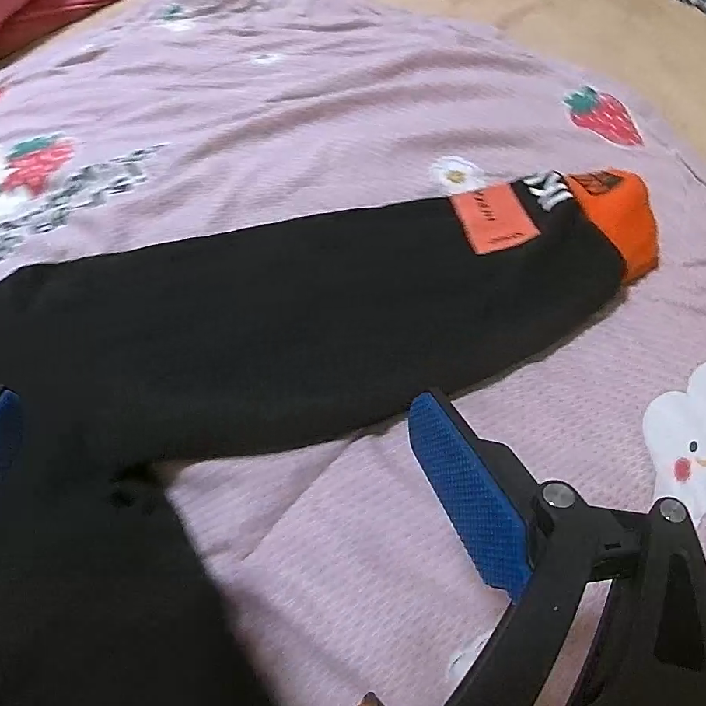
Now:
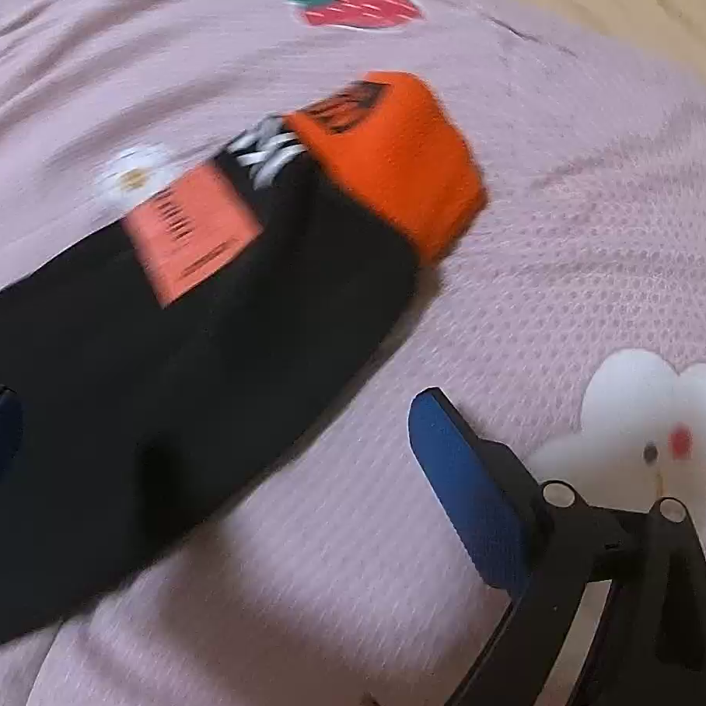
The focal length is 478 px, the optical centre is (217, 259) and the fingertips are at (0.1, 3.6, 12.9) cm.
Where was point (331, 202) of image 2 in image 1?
[583, 230]
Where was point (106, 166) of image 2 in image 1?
[437, 161]
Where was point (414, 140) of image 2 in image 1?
[631, 214]
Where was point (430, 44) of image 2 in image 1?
[644, 164]
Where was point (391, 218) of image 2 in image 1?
[616, 248]
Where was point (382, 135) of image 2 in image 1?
[616, 205]
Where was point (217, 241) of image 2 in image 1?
[512, 231]
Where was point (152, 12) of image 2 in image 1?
[469, 70]
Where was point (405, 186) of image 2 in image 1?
[623, 237]
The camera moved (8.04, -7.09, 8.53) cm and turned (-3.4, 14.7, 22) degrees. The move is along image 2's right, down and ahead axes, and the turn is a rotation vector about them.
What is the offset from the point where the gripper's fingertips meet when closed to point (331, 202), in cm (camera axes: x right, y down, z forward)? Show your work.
In image 1: (583, 230)
Lens distortion: too large to triangulate
Depth ≈ 15.0 cm
Right of the camera = (x - centre x) * depth / focal length = (331 - 217) * 15.0 / 478 = 3.6 cm
Down from the camera = (y - centre y) * depth / focal length = (202 - 259) * 15.0 / 478 = -1.8 cm
Offset = (right, down, depth) - fingertips = (3.6, -1.8, 15.0) - (0.1, 3.6, 12.9) = (3.5, -5.4, 2.1) cm
If I closed now, would that point be between the fingertips? no
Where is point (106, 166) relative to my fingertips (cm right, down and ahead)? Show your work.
In image 1: (437, 161)
Lens distortion: too large to triangulate
Depth ≈ 20.3 cm
Right of the camera ≈ -4.9 cm
Down from the camera ≈ -4.1 cm
Offset = (right, down, depth) - fingertips = (-4.9, -4.1, 20.3) - (0.1, 3.6, 12.9) = (-5.0, -7.7, 7.4) cm
If I closed now, would that point be between the fingertips? no
